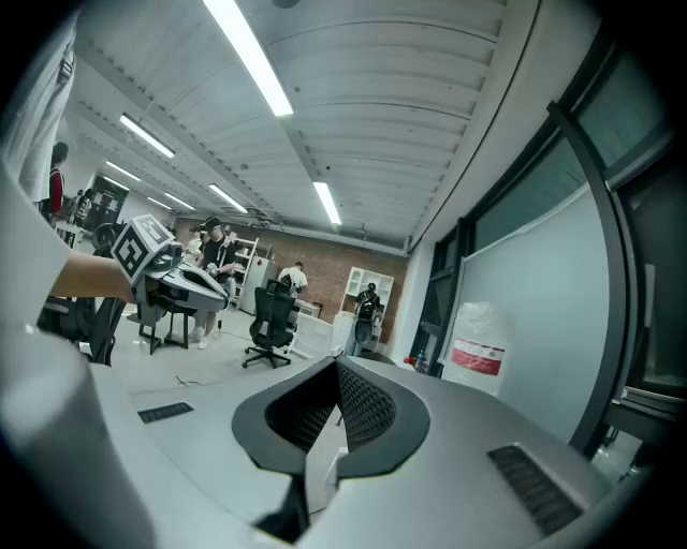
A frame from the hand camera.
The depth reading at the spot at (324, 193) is 224 cm.
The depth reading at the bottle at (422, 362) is 218 cm.
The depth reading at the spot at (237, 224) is 505 cm.
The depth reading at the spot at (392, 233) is 364 cm.
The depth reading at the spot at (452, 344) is 59 cm.
